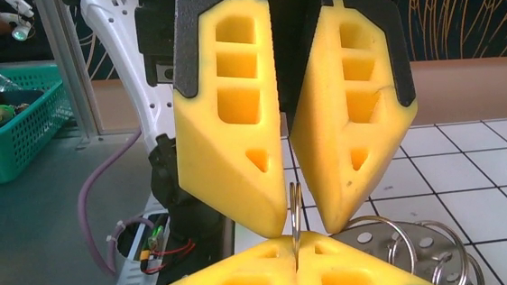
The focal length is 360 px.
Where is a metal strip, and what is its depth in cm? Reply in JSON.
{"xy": [57, 18], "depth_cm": 60.1}
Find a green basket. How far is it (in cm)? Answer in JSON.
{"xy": [31, 131], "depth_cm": 62.0}
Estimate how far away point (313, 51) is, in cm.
11.5
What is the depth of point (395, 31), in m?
0.112
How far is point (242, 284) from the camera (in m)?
0.071
